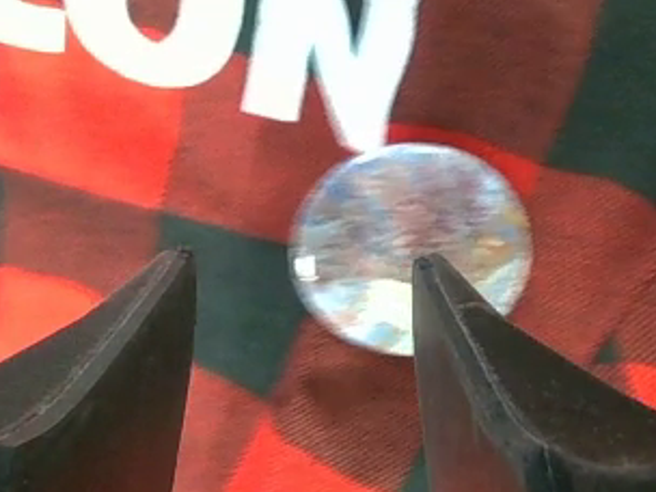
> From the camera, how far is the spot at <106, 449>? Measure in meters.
0.093m
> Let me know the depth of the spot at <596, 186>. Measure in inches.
5.8in
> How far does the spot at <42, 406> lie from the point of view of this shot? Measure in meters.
0.083m
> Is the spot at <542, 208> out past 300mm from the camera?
No
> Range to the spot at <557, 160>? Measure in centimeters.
14.8cm
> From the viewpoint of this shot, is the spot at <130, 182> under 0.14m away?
No
